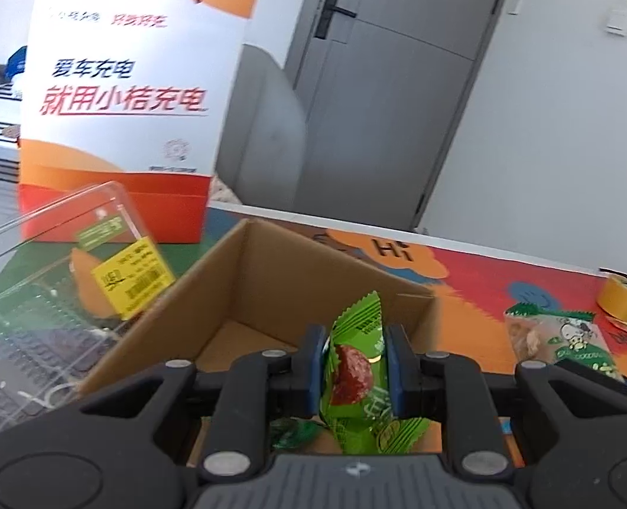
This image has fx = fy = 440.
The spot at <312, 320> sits 34.9 centimeters from the camera.
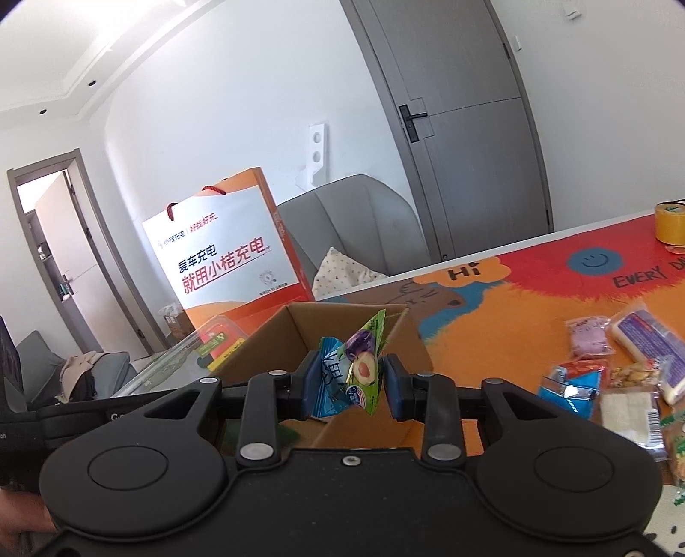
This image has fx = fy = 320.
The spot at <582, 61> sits 78.0 centimeters from the camera.
